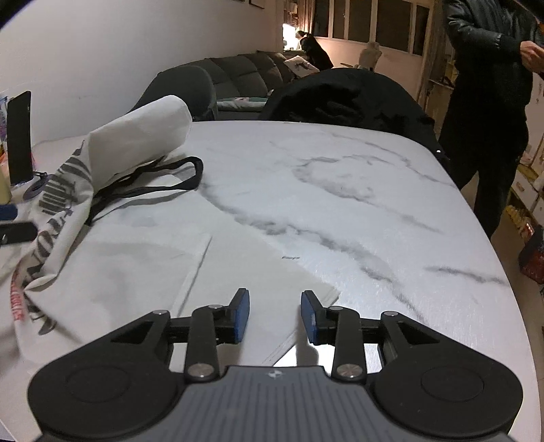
How far off is the point at 472,144 from whoever took this picture? Answer: approx. 0.687 meters
What distance is the point at 383,274 from the camera at? Answer: approx. 0.195 meters
Work out how far the point at 255,153 is from the camera's viewpoint. Answer: approx. 0.356 meters
